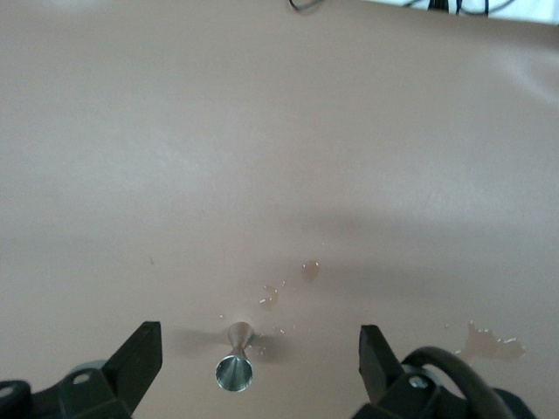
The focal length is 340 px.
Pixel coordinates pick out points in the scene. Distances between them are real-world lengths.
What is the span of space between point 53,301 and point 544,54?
860 mm

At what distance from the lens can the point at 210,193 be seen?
519mm

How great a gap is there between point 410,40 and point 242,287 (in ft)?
1.522

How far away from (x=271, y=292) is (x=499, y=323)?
1.265ft

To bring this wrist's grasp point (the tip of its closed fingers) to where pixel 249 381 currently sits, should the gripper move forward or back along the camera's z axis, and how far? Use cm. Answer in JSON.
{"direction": "forward", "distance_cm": 26.2}

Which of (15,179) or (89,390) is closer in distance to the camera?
(89,390)

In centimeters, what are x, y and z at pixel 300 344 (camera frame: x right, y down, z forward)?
(2.9, 21.1, 54.4)

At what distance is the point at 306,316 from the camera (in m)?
0.541

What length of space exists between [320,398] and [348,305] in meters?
0.163

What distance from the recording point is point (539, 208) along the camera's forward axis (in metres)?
0.551

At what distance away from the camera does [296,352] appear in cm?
54.5

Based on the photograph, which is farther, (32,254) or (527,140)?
(527,140)

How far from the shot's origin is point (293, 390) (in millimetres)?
549

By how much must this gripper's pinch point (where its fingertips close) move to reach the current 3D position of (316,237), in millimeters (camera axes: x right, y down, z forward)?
(64, -23, 369)

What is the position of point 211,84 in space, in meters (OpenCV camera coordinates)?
(-0.106, -0.194, 0.507)

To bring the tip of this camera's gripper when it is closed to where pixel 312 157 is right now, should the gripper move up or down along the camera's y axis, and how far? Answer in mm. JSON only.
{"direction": "up", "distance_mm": 148}

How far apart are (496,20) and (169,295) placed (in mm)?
668

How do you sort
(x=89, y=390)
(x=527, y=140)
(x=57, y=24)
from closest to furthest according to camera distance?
1. (x=89, y=390)
2. (x=57, y=24)
3. (x=527, y=140)

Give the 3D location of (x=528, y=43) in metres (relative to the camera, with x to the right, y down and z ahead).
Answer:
(0.389, -0.268, 0.531)

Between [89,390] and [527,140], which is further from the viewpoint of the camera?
[527,140]

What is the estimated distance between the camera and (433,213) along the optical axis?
1.777 feet

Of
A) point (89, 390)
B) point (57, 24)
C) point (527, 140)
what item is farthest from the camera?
point (527, 140)

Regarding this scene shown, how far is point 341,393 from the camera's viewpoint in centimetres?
55.3

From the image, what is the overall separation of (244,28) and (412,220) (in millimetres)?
393

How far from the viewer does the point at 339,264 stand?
0.538 m

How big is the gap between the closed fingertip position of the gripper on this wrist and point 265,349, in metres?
0.409

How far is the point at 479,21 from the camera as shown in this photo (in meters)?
0.523
